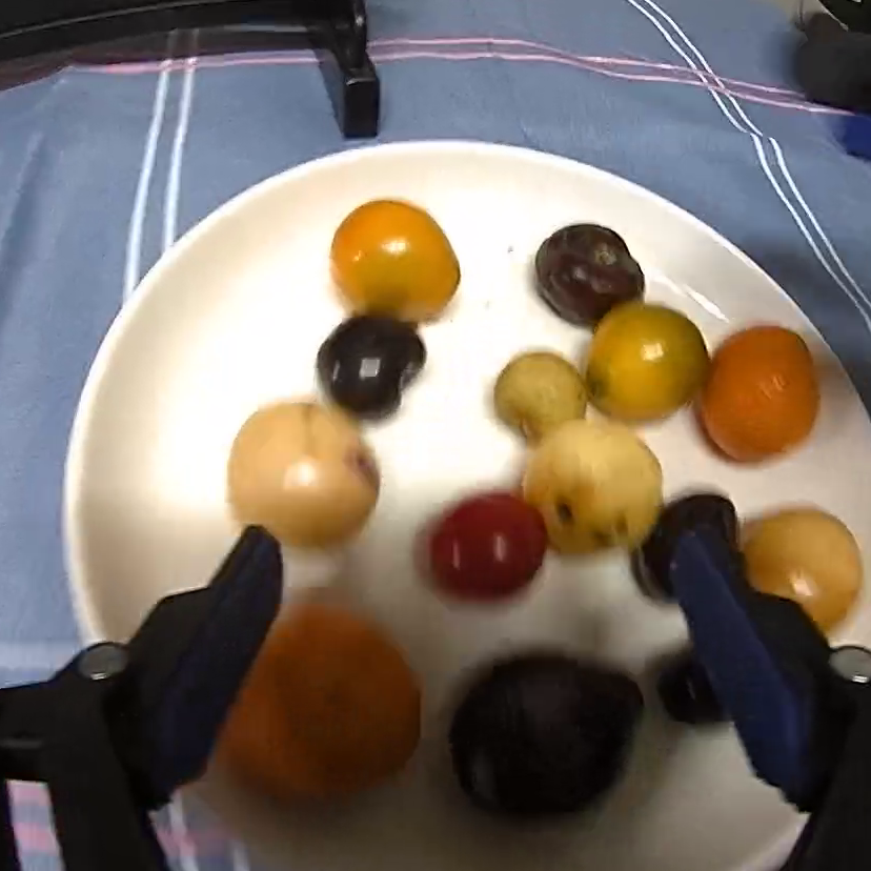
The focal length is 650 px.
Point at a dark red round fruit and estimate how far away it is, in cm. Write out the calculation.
Pixel: (485, 542)
Endpoints: (428, 546), (546, 546)
Span in the image = 546 - 428 = 118 px
Real span ≈ 3.0 cm
Depth = focal length × real span / span in the image = 650 × 3.0 / 118 = 16.5 cm
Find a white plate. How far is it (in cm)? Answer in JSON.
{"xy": [222, 328], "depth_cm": 18.5}
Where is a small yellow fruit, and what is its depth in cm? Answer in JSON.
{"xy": [648, 362], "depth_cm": 19.5}
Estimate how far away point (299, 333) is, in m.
0.201
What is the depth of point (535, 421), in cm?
18.8
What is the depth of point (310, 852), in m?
0.104
